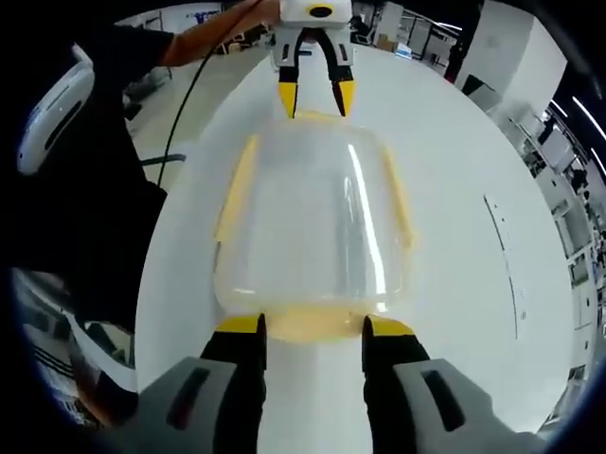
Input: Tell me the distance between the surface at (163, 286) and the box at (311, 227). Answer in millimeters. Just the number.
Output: 195
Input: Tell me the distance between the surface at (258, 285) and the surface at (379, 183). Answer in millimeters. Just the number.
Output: 203
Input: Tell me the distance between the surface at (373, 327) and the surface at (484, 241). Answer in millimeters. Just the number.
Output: 307
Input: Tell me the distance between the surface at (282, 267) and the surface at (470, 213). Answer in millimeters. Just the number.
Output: 323
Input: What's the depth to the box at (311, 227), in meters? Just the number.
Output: 0.221
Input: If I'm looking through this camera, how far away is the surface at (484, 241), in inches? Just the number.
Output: 9.8
